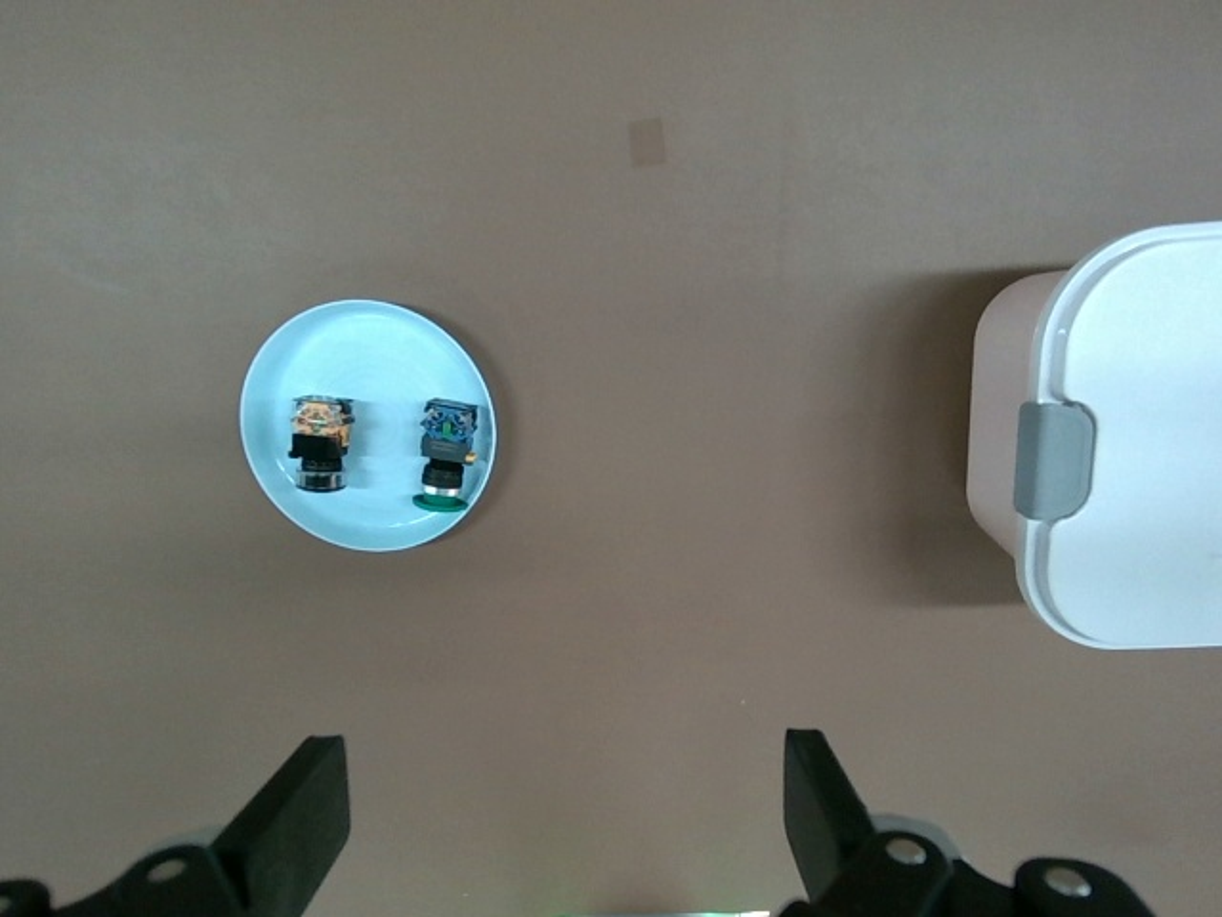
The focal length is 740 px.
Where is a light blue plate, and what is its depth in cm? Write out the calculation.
Location: (379, 354)
Opposite edges: (368, 300), (368, 549)
Size in the image = 549 − 300 = 249 px
Physical size ≈ 18.3 cm
Distance from the camera = focal length × physical size ÷ size in the image = 740 × 18.3 ÷ 249 = 54.4 cm
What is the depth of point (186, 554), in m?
0.57
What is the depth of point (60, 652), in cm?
59.3
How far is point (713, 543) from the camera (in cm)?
56.8
